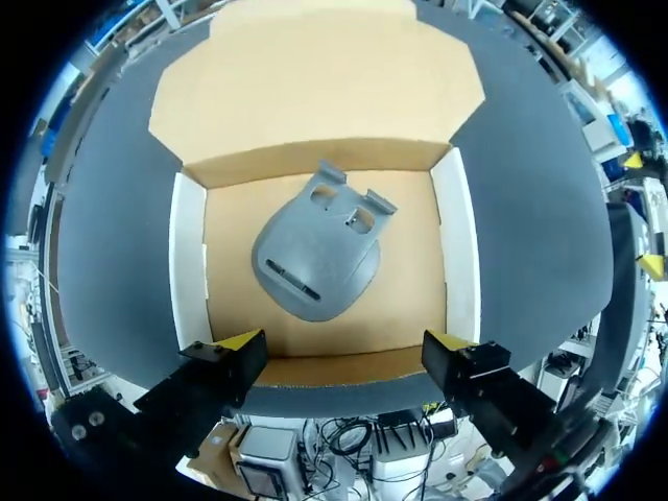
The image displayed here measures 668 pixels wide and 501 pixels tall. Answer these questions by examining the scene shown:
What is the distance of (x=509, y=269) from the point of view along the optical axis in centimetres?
16.4

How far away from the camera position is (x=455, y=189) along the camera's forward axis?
0.144 metres

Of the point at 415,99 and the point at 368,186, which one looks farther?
the point at 368,186

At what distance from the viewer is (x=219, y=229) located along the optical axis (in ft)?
0.520

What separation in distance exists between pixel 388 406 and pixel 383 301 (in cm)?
9.5

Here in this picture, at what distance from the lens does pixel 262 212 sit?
0.528 feet

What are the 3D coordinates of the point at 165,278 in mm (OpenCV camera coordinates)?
(-165, 19, 154)

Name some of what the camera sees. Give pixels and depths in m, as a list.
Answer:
- cardboard box (190, 262): 0.147 m
- grey metal phone stand (318, 256): 0.146 m

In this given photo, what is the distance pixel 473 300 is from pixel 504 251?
7.8 cm

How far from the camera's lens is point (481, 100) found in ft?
0.385

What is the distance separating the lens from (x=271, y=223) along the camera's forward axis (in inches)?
6.04

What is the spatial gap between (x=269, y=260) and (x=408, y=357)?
12.5cm

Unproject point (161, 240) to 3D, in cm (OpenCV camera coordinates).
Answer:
(-17.3, -1.7, 15.6)

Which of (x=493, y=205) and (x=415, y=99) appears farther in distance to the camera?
(x=493, y=205)

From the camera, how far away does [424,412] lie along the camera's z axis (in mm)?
783

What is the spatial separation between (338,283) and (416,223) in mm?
76

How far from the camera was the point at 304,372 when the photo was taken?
13.9cm

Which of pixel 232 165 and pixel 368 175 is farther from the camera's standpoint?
pixel 368 175
